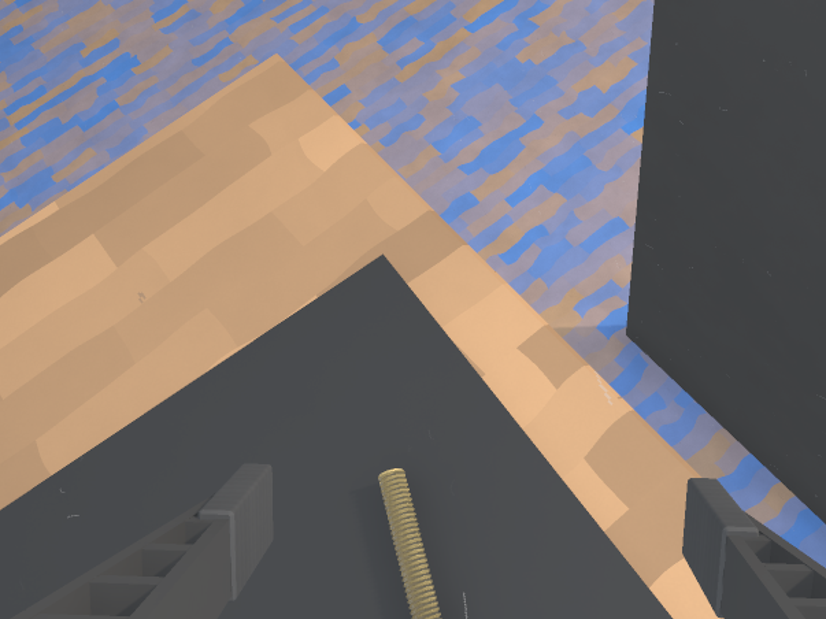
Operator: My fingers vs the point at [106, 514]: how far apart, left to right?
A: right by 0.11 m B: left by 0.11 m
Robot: B: left by 0.11 m
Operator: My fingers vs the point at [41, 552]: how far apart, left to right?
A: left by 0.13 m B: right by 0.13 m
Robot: A: left by 0.13 m
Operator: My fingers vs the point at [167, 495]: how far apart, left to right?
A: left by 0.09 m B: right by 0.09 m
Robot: A: left by 0.09 m
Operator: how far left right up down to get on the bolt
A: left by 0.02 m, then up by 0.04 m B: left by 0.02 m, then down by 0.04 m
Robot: B: left by 0.02 m, then down by 0.04 m
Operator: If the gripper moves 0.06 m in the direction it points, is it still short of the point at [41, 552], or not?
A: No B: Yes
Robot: B: Yes
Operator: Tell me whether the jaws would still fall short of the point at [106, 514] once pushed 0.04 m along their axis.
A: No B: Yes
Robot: B: Yes
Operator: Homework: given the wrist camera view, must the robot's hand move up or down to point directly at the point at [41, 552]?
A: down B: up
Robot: A: down
